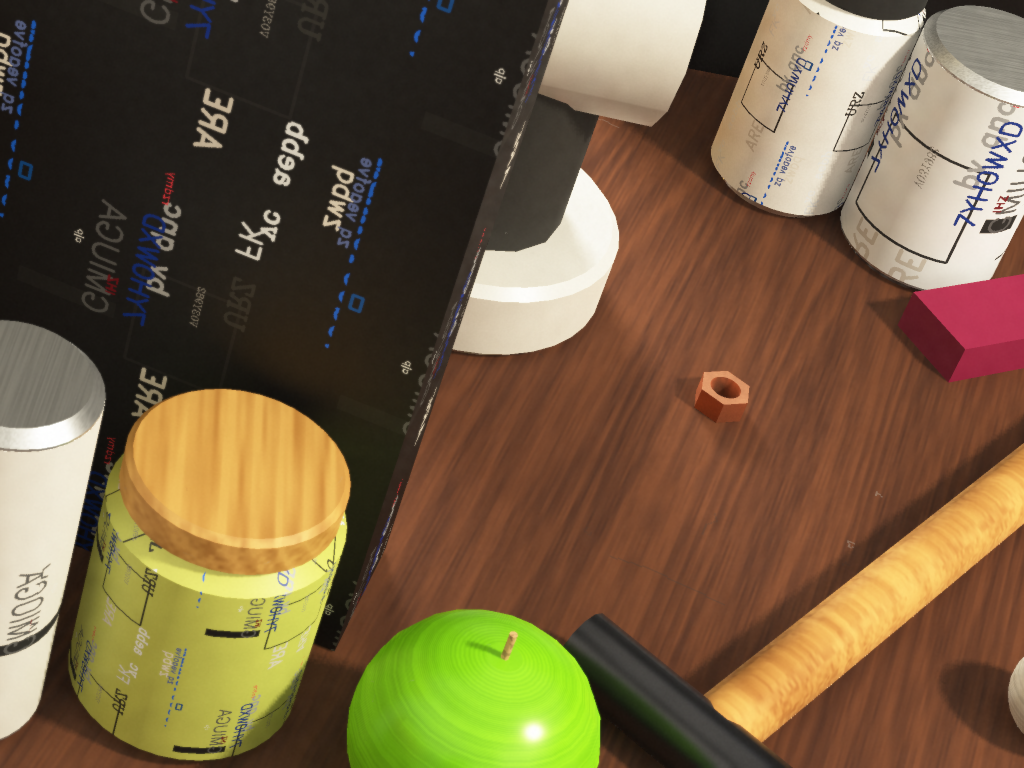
I want to know how far point (x=264, y=166) is from the camera. Answer in millimetres. Digits only. 698
Say the depth of the can seen at (x=946, y=156). Answer in millimetres. Digits only. 1017
What's the distance from my viewpoint to the jar seen at (x=209, y=574)? Answer in millimetres. Digits only. 699
camera to the nut seen at (x=721, y=396) distance pls
Answer in millimetres. Digits only. 951
Verify: point (x=399, y=105) has smaller depth from the camera than point (x=670, y=181). Yes.
Which of point (x=150, y=522) and point (x=798, y=61) is at the greater distance from the camera? point (x=798, y=61)
